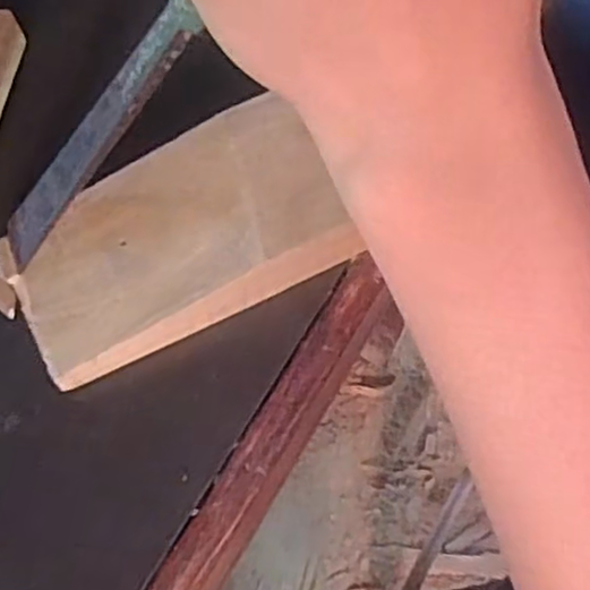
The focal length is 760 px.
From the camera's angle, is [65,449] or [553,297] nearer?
[553,297]

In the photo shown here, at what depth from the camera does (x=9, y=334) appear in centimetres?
25.6

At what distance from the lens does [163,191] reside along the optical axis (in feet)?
0.813

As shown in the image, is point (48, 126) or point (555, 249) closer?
point (555, 249)

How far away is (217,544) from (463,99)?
0.153 m

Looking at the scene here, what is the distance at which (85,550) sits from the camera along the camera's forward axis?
0.777ft

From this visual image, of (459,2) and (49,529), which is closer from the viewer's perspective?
(459,2)

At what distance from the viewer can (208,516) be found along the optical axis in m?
0.240

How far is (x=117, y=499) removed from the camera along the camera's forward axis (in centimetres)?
24.2

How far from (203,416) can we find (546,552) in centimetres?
11.0

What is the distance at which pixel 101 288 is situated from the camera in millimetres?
241

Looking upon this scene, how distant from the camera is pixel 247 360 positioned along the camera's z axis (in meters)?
0.256

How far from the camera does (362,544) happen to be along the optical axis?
3.024 feet

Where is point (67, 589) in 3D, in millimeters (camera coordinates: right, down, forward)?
(-67, 85, 233)

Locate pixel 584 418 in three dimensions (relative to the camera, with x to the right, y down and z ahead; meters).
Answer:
(0.062, 0.026, 0.170)

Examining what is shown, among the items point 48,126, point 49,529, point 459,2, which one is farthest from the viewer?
point 48,126

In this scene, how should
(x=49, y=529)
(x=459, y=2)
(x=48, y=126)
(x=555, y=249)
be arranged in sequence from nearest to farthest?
(x=459, y=2) → (x=555, y=249) → (x=49, y=529) → (x=48, y=126)

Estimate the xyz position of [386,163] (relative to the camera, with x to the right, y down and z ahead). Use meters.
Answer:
(0.020, -0.029, 0.166)

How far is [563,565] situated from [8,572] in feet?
0.511

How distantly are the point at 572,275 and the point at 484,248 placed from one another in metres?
0.019

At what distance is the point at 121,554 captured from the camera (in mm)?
237

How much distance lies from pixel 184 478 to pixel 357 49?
0.149 meters

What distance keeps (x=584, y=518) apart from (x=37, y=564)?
0.509ft
